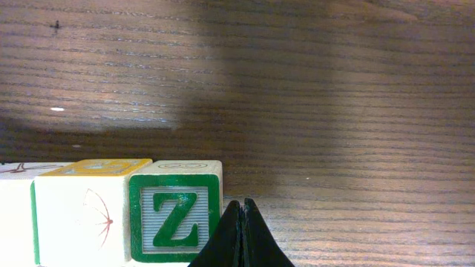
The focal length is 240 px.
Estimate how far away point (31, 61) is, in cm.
10.2
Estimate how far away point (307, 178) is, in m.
0.114
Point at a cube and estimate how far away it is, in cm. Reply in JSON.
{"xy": [175, 188], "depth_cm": 7.9}
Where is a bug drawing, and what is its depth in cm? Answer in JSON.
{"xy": [96, 211], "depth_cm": 7.6}
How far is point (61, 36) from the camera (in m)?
0.102
